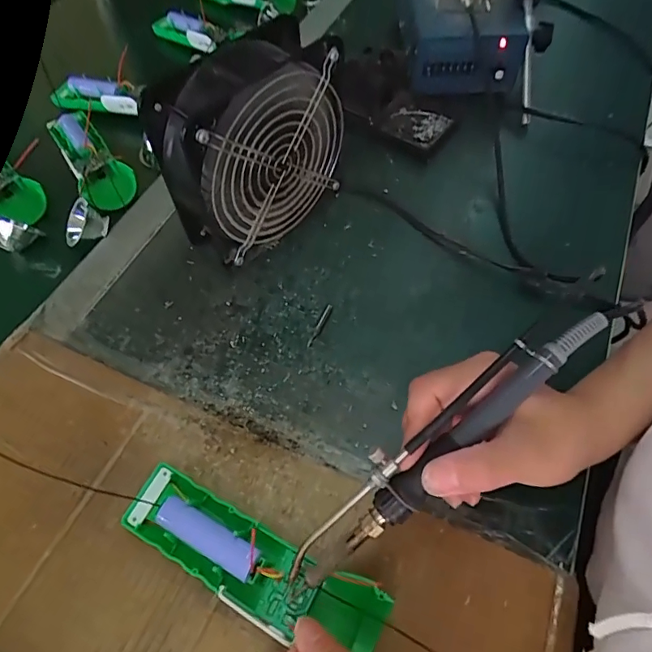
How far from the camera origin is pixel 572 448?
0.24 meters

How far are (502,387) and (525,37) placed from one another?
1.051 feet

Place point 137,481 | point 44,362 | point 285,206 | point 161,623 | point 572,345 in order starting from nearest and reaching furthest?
point 572,345 → point 161,623 → point 137,481 → point 44,362 → point 285,206

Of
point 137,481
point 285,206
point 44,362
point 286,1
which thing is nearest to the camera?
point 137,481

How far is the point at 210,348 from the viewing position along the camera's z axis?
0.36 meters

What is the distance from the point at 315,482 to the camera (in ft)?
1.02

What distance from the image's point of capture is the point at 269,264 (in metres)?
0.40

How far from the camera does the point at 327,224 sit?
0.42 meters

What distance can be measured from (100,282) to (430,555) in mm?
318

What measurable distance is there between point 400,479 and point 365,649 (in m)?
0.10

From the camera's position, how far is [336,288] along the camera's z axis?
39.5cm

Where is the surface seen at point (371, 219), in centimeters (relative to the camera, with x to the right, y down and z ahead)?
(4.1, -9.5, 42.5)

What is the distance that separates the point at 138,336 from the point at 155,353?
2.1 centimetres

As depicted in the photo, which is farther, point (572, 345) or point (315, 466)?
point (315, 466)

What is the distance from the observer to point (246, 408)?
342mm

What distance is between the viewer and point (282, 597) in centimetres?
25.5

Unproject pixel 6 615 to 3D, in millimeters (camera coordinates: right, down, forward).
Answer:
(-182, 165, 271)

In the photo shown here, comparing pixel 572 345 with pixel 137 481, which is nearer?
pixel 572 345

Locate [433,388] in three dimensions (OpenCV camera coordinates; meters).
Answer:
(0.055, 0.032, 0.246)

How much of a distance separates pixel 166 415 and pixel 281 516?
10.5cm

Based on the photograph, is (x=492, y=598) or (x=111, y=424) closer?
(x=492, y=598)

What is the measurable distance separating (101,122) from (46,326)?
21.9 centimetres

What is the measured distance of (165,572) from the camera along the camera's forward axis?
0.926 ft
